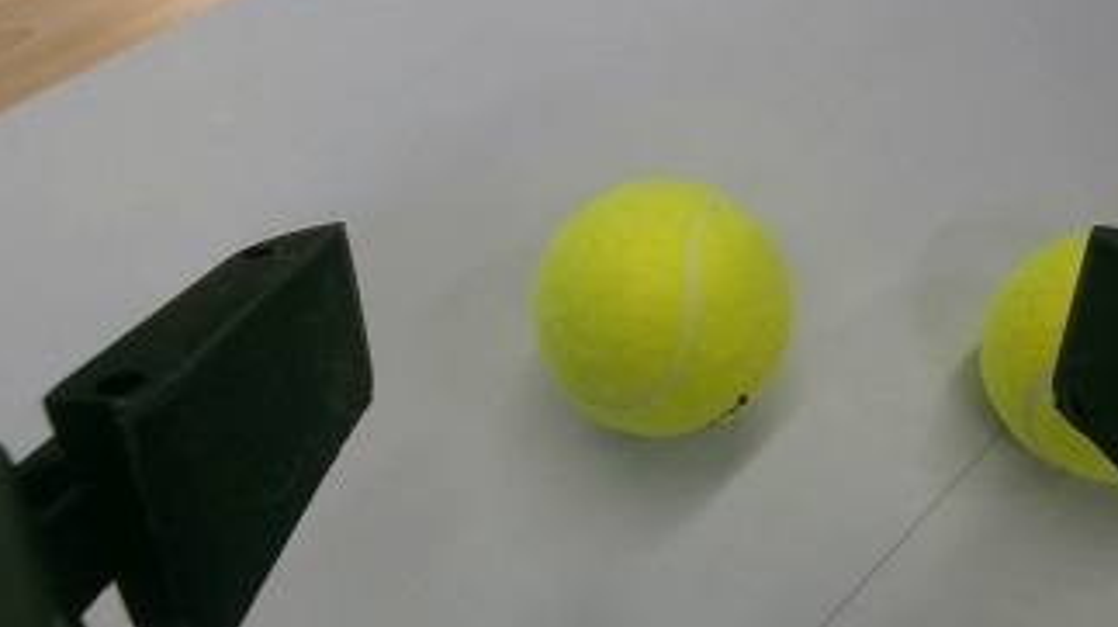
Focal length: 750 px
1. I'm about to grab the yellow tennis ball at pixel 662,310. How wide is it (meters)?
Roughly 0.06 m
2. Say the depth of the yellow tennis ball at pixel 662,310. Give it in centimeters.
Roughly 17 cm
